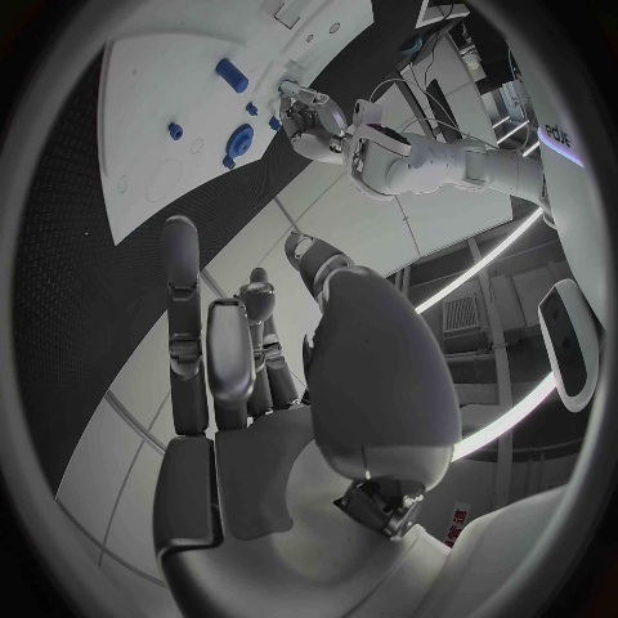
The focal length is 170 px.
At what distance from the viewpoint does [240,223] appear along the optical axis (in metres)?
0.87

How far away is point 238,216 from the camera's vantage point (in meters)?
0.74

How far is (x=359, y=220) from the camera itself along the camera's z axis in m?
1.59

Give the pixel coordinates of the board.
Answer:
(155, 77)

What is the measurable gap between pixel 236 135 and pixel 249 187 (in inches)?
13.39

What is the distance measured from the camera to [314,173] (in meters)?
1.57

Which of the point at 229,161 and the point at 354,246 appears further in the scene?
the point at 354,246

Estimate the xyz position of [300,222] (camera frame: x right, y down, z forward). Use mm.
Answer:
(-36, -747, 1803)

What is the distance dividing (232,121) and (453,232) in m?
1.86

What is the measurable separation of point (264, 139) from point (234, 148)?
129 mm

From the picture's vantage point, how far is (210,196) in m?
0.36

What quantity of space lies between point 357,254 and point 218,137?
167.3cm

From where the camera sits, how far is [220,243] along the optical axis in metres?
0.81

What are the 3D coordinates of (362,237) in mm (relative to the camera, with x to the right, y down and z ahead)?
(584, -568, 1637)

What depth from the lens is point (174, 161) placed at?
16.6 cm

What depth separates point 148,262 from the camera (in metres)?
0.29
